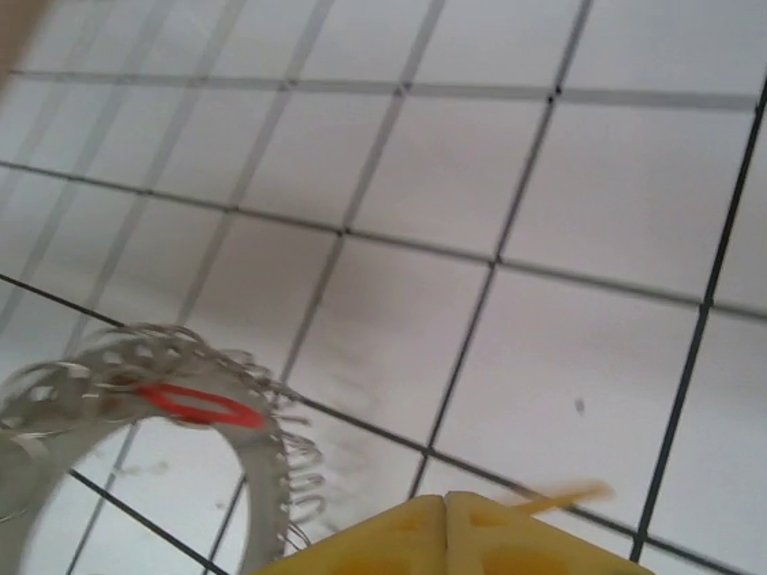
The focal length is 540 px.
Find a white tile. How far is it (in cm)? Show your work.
Position in the image: (627, 200)
Opposite edges: (537, 165), (727, 206)
Apparent size = sqrt((727 - 537)^2 + (206 - 165)^2) = 194 px
Physical size ≈ 9.3 cm
Distance from the camera = focal length * physical size / apparent size = 540 * 9.3 / 194 = 25.9 cm
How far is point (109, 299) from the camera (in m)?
0.391
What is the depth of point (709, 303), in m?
0.229
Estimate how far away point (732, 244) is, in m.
0.232
